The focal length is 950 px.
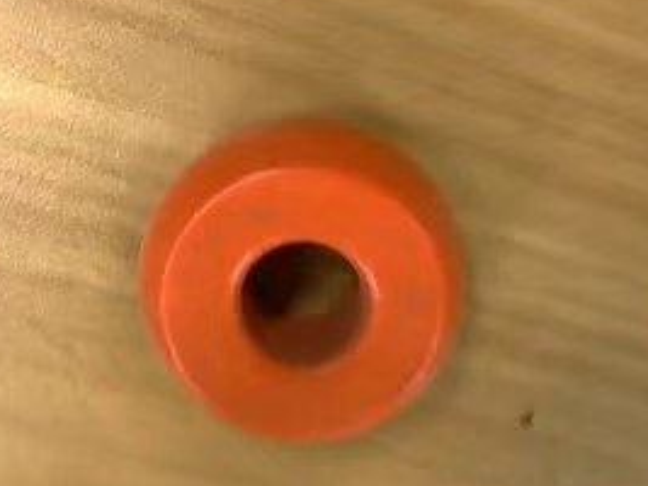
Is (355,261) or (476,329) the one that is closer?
(355,261)

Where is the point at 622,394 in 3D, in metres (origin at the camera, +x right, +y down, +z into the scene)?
(0.045, 0.023, 0.150)

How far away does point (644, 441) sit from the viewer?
152mm

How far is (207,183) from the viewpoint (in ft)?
0.399

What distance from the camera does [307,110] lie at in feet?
0.441

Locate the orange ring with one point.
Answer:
(192,295)

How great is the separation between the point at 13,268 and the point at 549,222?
80 mm

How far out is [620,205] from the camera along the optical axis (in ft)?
0.461

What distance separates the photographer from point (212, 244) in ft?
0.393

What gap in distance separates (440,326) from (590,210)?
3.4cm

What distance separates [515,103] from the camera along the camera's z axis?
135 mm

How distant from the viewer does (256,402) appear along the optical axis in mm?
126

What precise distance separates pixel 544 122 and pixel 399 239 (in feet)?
0.107

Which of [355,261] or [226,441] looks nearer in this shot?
[355,261]

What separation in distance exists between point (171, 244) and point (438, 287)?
0.112 feet

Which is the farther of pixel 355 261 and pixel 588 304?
pixel 588 304

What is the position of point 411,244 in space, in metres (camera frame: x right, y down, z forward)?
(0.011, 0.000, 0.120)

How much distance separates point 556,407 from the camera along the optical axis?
15.0 centimetres
